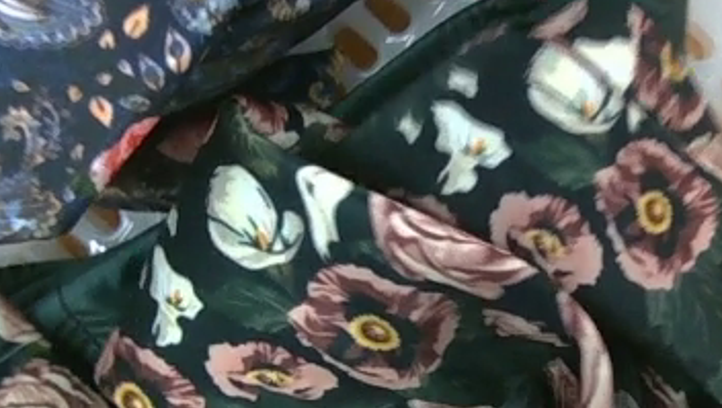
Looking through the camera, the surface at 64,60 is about 11.6 centimeters away.
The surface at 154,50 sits 11.7 centimeters from the camera.
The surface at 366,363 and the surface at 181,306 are 3.2 centimeters apart.
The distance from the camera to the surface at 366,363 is 14.5 centimeters.
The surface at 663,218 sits 13.6 centimeters from the camera.
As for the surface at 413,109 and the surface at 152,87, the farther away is the surface at 413,109.
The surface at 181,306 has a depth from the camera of 15.4 centimeters.
